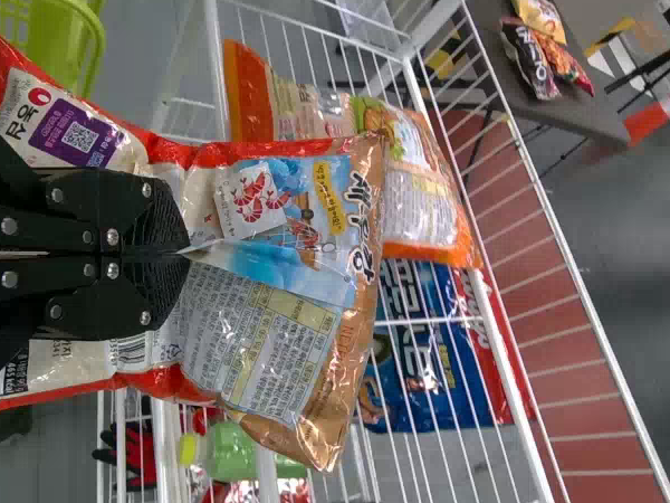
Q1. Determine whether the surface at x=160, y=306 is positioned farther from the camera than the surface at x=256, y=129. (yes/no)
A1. No.

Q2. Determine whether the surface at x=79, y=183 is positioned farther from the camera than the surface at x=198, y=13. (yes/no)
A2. No.

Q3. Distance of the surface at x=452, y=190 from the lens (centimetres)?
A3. Roughly 39.7 cm.

